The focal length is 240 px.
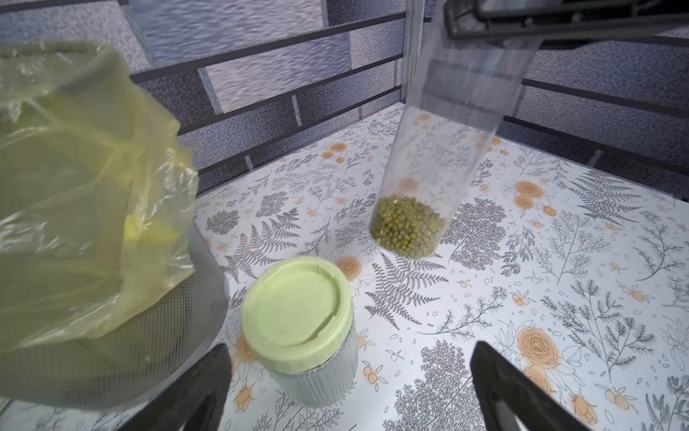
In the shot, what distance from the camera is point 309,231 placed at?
418 millimetres

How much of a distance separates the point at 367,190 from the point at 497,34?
15.02 inches

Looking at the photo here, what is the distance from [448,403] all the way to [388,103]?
2.493 ft

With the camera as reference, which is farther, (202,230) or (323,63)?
(323,63)

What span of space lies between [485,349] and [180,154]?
0.211 meters

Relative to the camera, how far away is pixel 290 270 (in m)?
0.201

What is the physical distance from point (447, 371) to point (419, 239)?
169 mm

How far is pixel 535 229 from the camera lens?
1.254 feet

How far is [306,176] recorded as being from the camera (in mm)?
527

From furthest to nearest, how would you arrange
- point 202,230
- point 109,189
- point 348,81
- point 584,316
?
point 348,81 > point 202,230 > point 584,316 > point 109,189

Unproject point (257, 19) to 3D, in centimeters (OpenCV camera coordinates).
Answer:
(-16.7, -35.0, 46.8)

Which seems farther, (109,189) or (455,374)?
(455,374)

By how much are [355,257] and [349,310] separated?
0.202m

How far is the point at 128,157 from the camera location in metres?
0.153

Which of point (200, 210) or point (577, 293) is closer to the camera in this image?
point (577, 293)

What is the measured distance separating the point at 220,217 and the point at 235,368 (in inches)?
10.28

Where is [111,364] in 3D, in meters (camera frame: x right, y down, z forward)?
(-0.201, 0.121, 0.215)

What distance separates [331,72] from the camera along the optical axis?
0.620 meters

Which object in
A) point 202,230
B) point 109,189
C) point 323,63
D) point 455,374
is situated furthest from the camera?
point 323,63

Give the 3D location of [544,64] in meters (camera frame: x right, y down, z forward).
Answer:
(0.431, -0.305, 0.520)

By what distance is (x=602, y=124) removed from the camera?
1.616ft

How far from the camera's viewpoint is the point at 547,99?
1.785 ft

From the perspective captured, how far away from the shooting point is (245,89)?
20.06 inches
